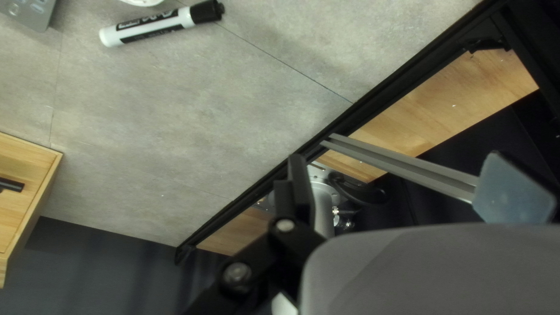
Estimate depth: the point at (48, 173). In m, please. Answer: It's 0.450 m away.
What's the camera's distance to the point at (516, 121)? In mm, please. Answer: It's 373 mm away.
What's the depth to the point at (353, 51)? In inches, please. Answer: The point at (353, 51) sits about 12.3 in away.
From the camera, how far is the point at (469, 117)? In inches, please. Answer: 15.1 in or so.
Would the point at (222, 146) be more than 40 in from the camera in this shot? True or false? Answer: False
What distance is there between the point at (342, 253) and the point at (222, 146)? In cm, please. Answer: About 38.4 cm, straight-line.
